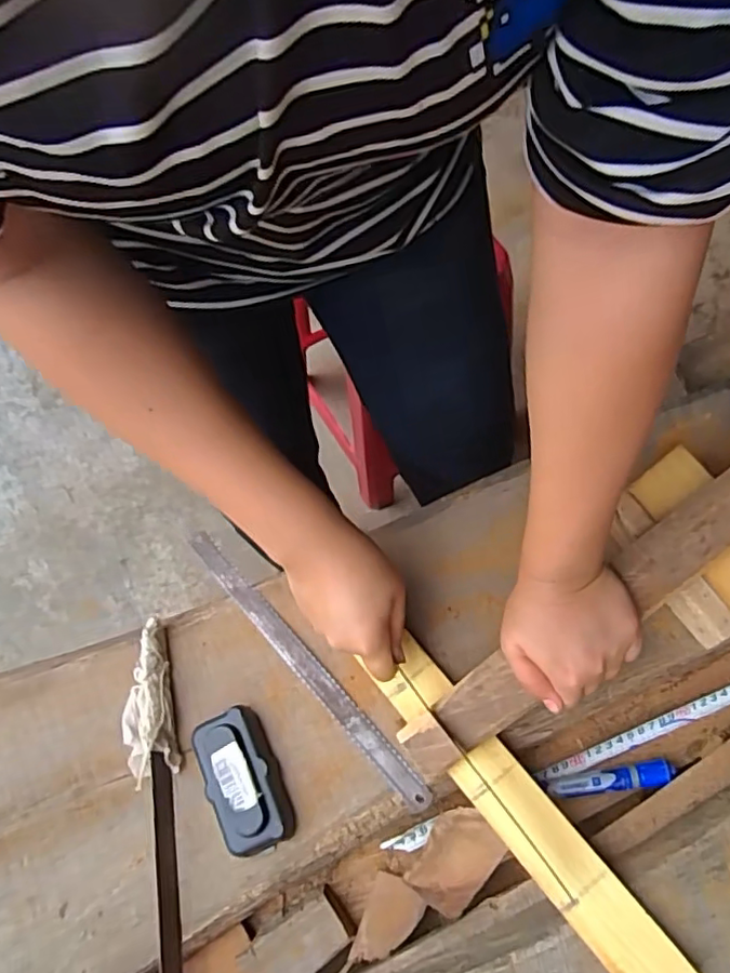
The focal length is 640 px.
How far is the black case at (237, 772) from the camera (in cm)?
48.2
